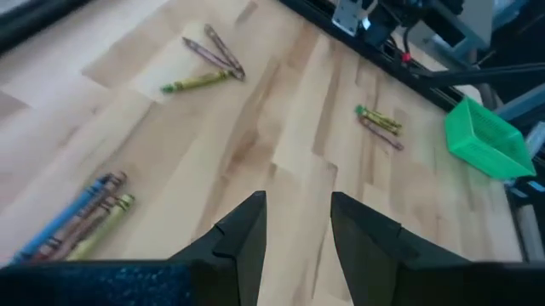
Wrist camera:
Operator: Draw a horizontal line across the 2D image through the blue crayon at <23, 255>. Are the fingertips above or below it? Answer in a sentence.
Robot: The fingertips appear above the blue crayon at <23, 255> in the 2D image.
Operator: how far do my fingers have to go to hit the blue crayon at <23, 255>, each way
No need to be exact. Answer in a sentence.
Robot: Go 185 mm left, 75 mm down and 58 mm forward.
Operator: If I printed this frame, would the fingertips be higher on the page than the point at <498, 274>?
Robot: Yes.
